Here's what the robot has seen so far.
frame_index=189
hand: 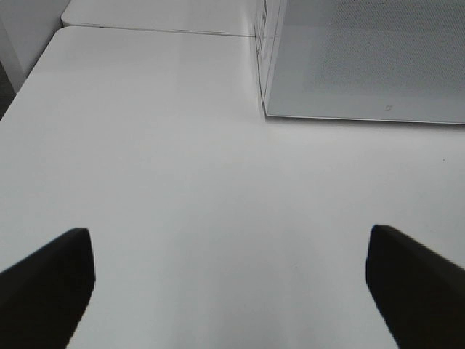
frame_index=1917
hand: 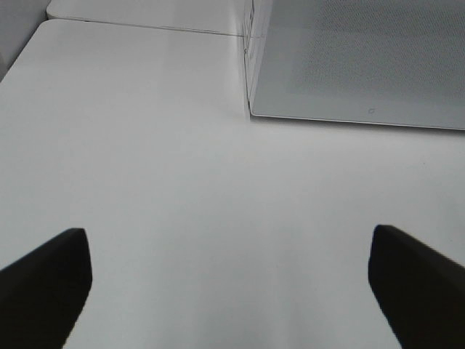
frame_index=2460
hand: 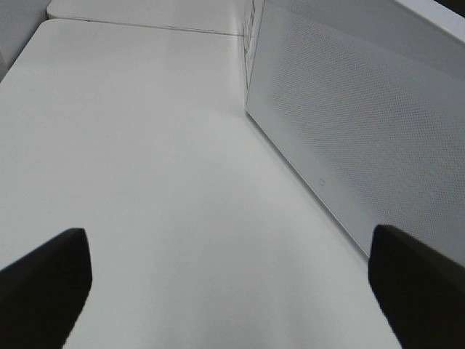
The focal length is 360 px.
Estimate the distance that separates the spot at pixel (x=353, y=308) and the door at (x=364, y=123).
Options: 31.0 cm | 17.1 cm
17.1 cm
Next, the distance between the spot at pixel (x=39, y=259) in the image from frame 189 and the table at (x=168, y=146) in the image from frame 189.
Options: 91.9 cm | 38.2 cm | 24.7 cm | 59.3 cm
38.2 cm
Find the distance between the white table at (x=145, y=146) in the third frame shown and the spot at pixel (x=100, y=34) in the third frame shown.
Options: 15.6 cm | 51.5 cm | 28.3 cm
28.3 cm
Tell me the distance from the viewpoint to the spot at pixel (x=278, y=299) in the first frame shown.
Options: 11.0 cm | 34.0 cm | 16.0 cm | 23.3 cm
34.0 cm
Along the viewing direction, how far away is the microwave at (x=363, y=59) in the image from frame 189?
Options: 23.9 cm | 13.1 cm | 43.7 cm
43.7 cm
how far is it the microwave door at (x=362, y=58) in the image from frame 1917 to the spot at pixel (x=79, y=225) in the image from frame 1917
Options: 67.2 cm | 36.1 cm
36.1 cm
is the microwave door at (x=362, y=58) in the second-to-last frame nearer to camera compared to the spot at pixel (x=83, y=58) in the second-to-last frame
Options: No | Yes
Yes
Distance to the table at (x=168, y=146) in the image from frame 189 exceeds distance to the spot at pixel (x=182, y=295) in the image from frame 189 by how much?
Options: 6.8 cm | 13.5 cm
13.5 cm
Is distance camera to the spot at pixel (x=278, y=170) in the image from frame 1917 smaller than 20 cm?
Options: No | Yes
No
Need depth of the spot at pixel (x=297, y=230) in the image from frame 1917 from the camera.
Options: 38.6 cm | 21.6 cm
38.6 cm
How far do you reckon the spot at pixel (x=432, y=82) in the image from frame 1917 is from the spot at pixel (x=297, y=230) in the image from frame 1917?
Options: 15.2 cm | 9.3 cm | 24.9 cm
24.9 cm
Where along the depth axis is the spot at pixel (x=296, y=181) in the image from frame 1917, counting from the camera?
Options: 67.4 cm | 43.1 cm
43.1 cm
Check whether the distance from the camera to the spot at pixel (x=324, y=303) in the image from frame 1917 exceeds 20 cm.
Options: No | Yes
Yes
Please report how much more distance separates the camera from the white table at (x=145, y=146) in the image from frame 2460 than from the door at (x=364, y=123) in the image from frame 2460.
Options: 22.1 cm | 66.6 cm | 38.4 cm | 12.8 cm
12.8 cm
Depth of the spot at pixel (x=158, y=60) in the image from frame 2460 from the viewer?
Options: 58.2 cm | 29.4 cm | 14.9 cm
58.2 cm
